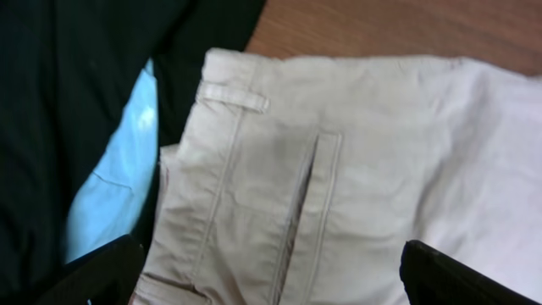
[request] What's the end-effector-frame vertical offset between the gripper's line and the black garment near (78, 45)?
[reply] Up by 5.4 cm
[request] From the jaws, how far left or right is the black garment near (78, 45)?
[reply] Left by 15.4 cm
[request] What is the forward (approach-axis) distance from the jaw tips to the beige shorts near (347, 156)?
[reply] Around 12.9 cm
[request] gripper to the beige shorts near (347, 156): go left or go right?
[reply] Right
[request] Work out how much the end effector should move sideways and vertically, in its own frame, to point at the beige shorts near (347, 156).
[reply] Right by 6.2 cm, down by 2.8 cm
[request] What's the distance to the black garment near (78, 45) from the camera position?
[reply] Around 21.7 cm
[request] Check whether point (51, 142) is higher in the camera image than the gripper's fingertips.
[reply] Yes
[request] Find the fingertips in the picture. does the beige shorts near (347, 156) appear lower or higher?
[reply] Higher
